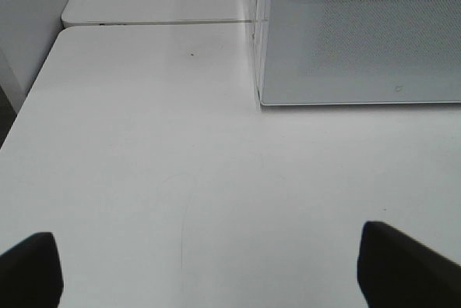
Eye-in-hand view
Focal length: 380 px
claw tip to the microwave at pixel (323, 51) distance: 40.1 centimeters
